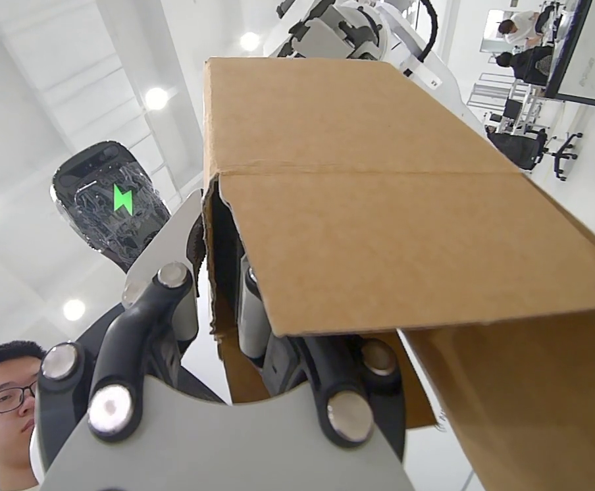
The camera is separated from the cardboard wall at <357, 203> by 93 mm.
The nearer to the camera, of point <358, 326> and point <112, 32>, is point <358, 326>.
Point <143, 74> is at a depth of 3545 mm.
Point <168, 89> is at a depth of 3905 mm.
The camera is separated from point <371, 357> by 75 mm.
The camera depth at point <435, 260> is 84 mm.
Point <247, 224> is at a depth of 79 mm.
Measured in 3D, the distance from point <247, 224> to the cardboard wall at <357, 203> is 33 mm.
